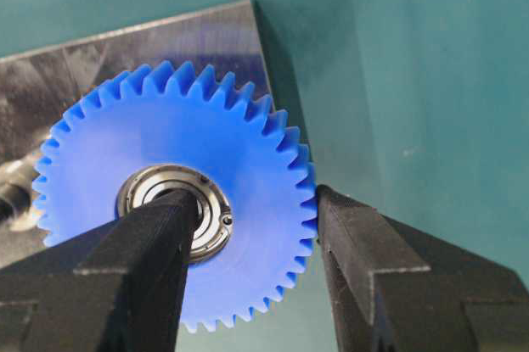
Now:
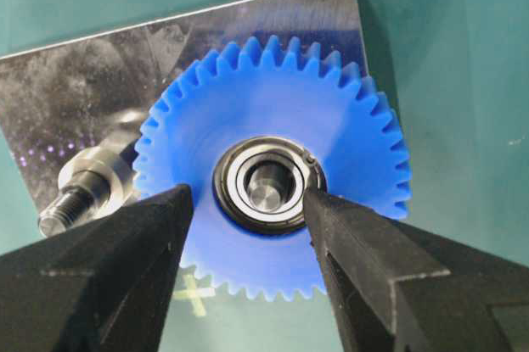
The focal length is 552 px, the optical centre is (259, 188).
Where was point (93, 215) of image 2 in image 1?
[12, 226]
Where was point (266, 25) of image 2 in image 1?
[176, 47]
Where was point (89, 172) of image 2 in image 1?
[10, 185]
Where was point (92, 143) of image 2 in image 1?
[15, 159]
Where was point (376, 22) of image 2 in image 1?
[279, 46]
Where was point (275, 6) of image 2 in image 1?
[183, 30]
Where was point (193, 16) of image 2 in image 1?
[108, 39]
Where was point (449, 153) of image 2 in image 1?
[351, 164]
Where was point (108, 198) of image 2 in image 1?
[27, 211]
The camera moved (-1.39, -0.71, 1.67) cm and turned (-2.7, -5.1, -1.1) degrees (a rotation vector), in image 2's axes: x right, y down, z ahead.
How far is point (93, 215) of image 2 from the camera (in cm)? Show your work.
Same point in image 1: (12, 226)
Lens distortion: small
Without the rotation = (12, 226) rotated by (2.7, 5.1, 1.1) degrees = (69, 195)
Disparity in x = 69 − 93 = -24 px
Pixels from centre = 69 − 259 = -190 px
Depth = (focal length × move right − pixels from centre × move ahead) ÷ disparity = (552 × (-1.39) − (-190) × 1.67) ÷ (-24) = (-767.28 − (-317.3)) ÷ (-24) = -449.98 ÷ (-24) = 18.7 cm
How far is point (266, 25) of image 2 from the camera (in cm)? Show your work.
Same point in image 1: (176, 47)
Lens distortion: small
Without the rotation = (176, 47) rotated by (2.7, 5.1, 1.1) degrees = (228, 19)
Disparity in x = 228 − 266 = -38 px
Pixels from centre = 228 − 259 = -31 px
Depth = (focal length × move right − pixels from centre × move ahead) ÷ disparity = (552 × (-1.39) − (-31) × 1.67) ÷ (-38) = (-767.28 − (-51.77)) ÷ (-38) = -715.51 ÷ (-38) = 18.8 cm
